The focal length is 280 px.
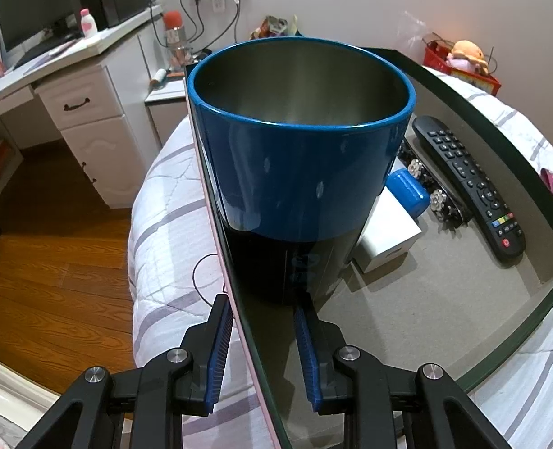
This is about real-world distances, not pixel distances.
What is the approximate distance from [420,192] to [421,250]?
3.7 cm

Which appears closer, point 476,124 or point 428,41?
point 476,124

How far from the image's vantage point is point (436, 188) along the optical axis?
6.98 inches

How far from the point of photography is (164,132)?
3.088 feet

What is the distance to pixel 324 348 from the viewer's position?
3.20 inches

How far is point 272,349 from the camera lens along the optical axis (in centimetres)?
12.9

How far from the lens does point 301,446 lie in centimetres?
10.0

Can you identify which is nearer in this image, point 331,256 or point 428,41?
point 331,256

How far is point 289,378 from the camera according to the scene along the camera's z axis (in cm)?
12.0

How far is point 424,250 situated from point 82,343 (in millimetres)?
1048

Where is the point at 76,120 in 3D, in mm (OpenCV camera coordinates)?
(-645, -345, 685)

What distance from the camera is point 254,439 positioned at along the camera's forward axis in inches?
4.09

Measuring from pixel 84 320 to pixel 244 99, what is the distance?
1045 mm

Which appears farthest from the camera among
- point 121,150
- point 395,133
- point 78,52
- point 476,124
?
point 121,150

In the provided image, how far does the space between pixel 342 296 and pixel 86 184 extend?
1453 mm

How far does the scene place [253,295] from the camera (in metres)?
0.141

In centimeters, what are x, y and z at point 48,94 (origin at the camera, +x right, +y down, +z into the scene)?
(-70.5, -41.8, 57.8)

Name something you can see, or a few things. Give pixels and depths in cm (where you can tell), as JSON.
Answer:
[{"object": "black remote", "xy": [466, 184], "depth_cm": 17.8}, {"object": "black hair clip", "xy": [435, 200], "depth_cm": 17.7}, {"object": "pink box", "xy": [251, 360]}, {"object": "white charger", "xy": [390, 241], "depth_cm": 14.0}, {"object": "blue-capped tube", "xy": [408, 193], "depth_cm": 16.1}, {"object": "monitor", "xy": [38, 20]}]
